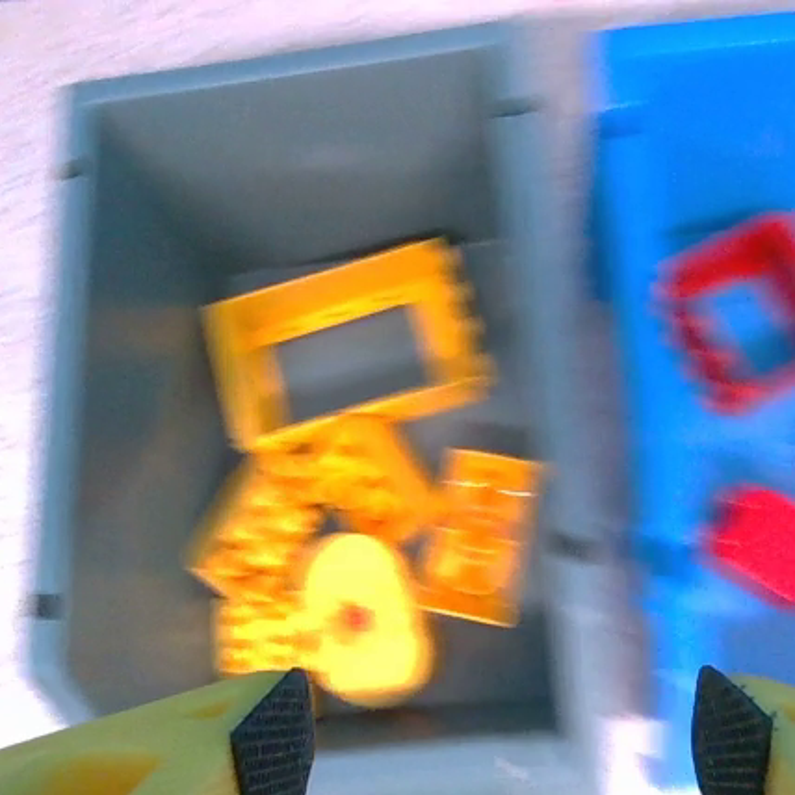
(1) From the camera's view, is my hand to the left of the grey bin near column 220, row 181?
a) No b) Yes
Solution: a
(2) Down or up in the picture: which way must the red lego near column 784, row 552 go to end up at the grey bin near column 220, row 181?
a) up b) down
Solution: a
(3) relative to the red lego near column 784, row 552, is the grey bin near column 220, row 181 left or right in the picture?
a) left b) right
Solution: a
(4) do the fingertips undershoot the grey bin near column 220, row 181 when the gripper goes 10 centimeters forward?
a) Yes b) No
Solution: a
